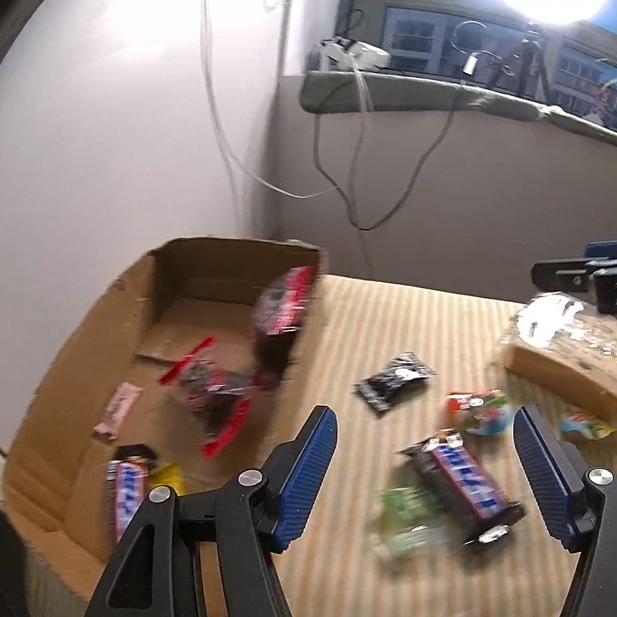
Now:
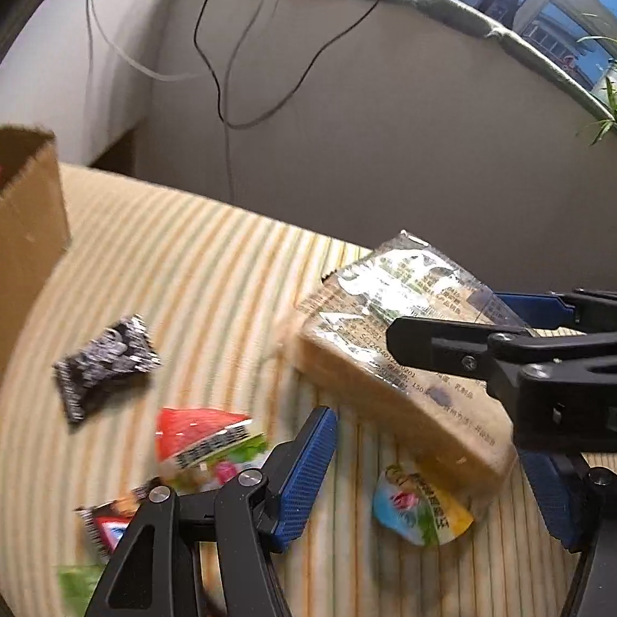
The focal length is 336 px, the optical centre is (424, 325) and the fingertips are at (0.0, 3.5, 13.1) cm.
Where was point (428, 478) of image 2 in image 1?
[586, 411]
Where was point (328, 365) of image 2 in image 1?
[526, 359]
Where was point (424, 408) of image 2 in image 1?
[578, 371]
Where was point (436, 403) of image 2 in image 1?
[583, 368]
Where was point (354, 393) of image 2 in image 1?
[539, 373]
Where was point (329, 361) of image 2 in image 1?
[527, 356]
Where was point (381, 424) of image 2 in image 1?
[555, 388]
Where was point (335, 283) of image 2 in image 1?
[520, 319]
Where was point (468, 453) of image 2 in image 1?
[605, 389]
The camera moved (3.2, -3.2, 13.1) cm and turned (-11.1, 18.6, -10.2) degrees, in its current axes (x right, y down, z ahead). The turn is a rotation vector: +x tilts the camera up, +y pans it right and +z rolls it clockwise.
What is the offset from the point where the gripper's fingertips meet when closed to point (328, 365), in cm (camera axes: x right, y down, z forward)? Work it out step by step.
Match in image 1: (526, 359)
Lens distortion: too large to triangulate
Estimated depth ≈ 12.5 cm
Right of the camera ≈ -3.7 cm
Down from the camera ≈ 1.6 cm
From the fingertips = (right, down, depth) − fingertips = (-3.7, 1.6, 12.5) − (0.0, 3.5, 13.1) = (-3.7, -1.9, -0.6) cm
Is that point where the fingertips would close? no
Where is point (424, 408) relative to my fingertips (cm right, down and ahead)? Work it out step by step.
Match in image 1: (578, 371)
Lens distortion: too large to triangulate
Estimated depth ≈ 12.6 cm
Right of the camera = (x − centre x) × depth / focal length = (424 − 424) × 12.6 / 336 = 0.0 cm
Down from the camera = (y − centre y) × depth / focal length = (408 − 325) × 12.6 / 336 = 3.1 cm
From the fingertips = (right, down, depth) − fingertips = (0.0, 3.1, 12.6) − (0.0, 3.5, 13.1) = (0.0, -0.4, -0.5) cm
Is that point where the fingertips would close? yes
